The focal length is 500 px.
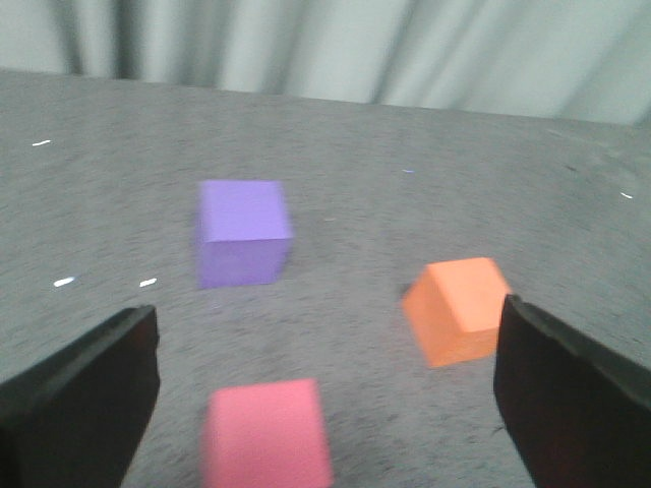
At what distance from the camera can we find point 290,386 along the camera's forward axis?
0.969 feet

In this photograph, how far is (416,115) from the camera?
2.135 ft

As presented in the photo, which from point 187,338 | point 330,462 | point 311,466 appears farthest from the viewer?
point 187,338

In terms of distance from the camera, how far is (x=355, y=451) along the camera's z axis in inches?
13.42

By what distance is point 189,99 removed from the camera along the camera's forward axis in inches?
21.63

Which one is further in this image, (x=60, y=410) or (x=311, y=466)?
(x=311, y=466)

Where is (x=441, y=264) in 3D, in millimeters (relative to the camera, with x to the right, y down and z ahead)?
(92, 35, 397)

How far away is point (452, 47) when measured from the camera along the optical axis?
0.608 meters

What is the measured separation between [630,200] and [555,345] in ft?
2.172

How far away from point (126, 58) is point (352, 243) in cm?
32.2

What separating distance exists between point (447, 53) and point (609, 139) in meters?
0.313

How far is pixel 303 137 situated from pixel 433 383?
0.972 ft

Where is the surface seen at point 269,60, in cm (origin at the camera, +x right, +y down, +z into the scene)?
(-6.6, -18.5, 57.5)

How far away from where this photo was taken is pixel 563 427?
84 mm

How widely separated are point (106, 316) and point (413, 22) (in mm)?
459

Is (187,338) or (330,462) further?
(187,338)

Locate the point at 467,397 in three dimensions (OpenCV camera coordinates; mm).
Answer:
(110, 137, 392)

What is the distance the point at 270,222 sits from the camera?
37.9 centimetres

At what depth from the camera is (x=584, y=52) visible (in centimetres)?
67.4

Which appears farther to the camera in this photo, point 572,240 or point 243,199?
point 572,240

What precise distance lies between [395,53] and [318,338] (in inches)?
15.12

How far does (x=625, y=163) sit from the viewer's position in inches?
27.88

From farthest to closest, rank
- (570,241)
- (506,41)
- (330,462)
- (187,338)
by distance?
1. (506,41)
2. (570,241)
3. (187,338)
4. (330,462)
